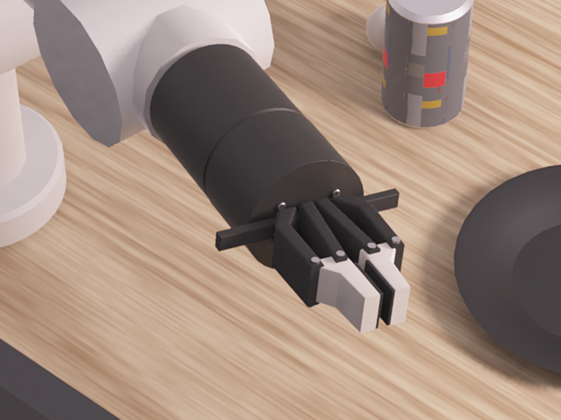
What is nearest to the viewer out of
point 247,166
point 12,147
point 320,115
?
point 247,166

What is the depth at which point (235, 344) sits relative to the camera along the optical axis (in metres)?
1.575

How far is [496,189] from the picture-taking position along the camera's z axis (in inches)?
64.78

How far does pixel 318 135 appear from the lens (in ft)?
3.977

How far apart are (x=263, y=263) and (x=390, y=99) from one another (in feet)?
1.704

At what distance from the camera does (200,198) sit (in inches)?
65.64

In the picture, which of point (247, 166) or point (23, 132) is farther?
point (23, 132)

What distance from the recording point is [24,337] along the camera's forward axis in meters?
1.579

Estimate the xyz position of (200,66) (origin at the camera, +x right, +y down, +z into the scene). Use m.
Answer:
(-0.046, -0.083, 1.254)

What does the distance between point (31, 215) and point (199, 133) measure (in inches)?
16.61

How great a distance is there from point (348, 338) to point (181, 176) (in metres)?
0.201

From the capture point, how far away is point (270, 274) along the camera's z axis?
1.618 metres

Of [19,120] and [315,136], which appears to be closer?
[315,136]

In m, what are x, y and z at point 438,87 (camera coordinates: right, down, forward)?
(0.121, -0.094, 1.678)

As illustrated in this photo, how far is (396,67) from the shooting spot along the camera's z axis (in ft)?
5.492

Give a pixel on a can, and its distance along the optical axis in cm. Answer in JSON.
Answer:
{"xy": [426, 60], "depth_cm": 165.4}

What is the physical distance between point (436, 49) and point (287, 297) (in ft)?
0.726

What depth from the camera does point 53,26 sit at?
131.8 centimetres
